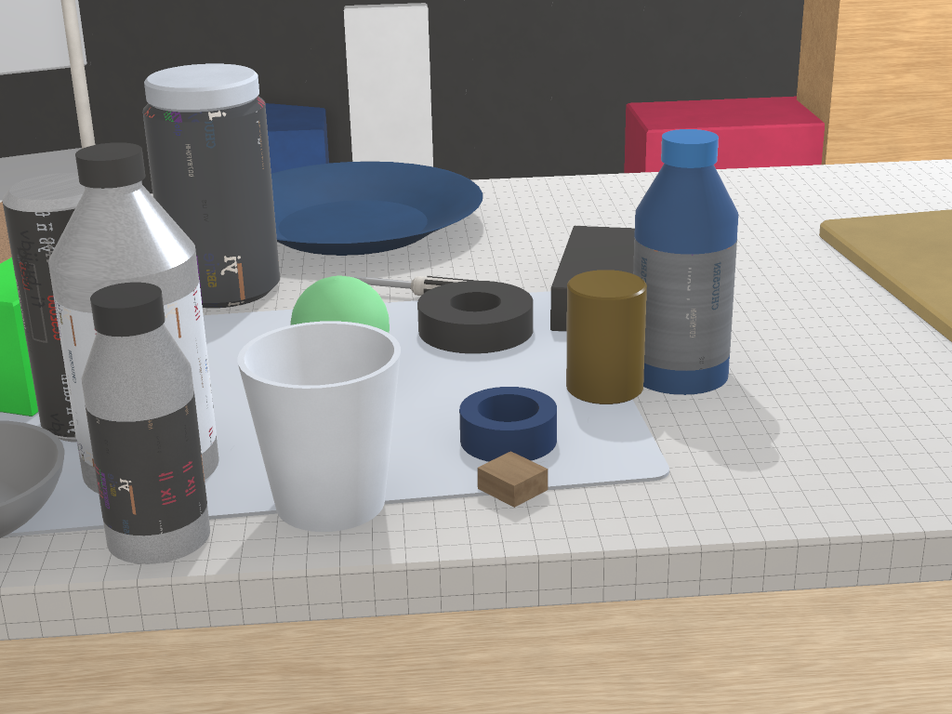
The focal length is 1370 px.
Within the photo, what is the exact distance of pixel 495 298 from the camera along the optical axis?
2.794 feet

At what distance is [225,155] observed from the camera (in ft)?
2.79

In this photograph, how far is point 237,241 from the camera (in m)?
0.88

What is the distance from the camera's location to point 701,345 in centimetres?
75.4

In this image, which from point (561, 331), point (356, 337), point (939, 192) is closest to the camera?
point (356, 337)

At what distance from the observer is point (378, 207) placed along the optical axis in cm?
106.6

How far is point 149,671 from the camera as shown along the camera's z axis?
201.0 cm

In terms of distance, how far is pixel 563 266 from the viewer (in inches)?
34.05

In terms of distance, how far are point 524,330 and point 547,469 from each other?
0.588ft

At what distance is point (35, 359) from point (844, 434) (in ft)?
1.39

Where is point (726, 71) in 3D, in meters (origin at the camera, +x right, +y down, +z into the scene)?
(0.589, -0.671, 3.214)

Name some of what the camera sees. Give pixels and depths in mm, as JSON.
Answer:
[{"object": "bottle", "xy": [143, 429], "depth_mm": 588}]

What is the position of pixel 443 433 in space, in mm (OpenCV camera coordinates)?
(-17, 41, 725)

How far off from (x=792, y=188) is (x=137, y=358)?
670mm

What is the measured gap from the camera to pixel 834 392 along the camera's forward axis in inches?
30.08

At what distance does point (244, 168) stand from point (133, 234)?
244 mm

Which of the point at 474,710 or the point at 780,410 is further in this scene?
the point at 474,710

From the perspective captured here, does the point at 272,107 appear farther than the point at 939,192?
Yes
